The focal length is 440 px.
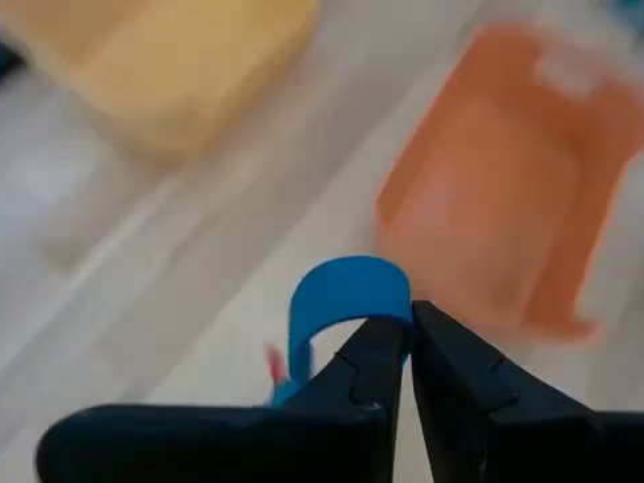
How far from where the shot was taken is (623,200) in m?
0.346

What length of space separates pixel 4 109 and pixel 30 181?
64mm

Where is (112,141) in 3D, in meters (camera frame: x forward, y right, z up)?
(0.328, -0.152, 0.073)

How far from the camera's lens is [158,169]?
0.323 metres

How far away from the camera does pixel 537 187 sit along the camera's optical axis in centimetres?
33.9

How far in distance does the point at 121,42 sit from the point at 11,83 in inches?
3.30

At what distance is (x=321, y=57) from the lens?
37.0 centimetres

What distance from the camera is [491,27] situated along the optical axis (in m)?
0.291

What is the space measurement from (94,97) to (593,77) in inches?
12.76

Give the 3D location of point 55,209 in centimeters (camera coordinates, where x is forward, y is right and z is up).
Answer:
(30.7, -18.0, 2.1)

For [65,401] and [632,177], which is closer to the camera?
[65,401]

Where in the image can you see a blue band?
[346, 291]

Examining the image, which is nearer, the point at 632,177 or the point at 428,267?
the point at 428,267

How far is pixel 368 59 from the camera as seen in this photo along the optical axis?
373 millimetres

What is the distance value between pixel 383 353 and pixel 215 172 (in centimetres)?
27.5

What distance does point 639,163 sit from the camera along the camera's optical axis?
0.361 m

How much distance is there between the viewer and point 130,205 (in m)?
0.312

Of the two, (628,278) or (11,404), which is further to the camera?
(628,278)
